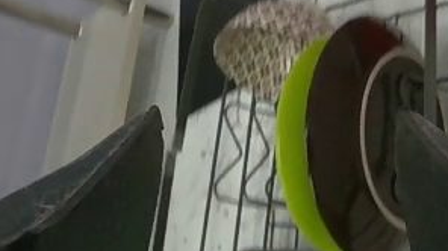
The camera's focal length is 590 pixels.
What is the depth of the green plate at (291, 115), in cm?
36.0
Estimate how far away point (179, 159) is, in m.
0.70
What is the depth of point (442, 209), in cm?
10.6
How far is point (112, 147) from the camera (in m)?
0.12
